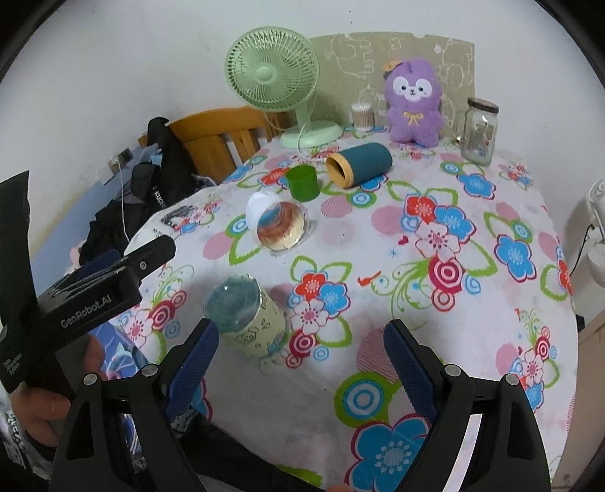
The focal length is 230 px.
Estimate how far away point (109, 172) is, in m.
0.92
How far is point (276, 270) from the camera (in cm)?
30.2
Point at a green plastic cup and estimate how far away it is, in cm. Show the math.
Location: (303, 183)
Opposite edges: (289, 187), (317, 179)
Span in pixels = sqrt((317 - 289)^2 + (187 - 179)^2) = 29 px
True span: about 4.8 cm
Depth = focal length * true span / span in pixels = 230 * 4.8 / 29 = 38.1 cm
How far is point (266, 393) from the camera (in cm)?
20.3
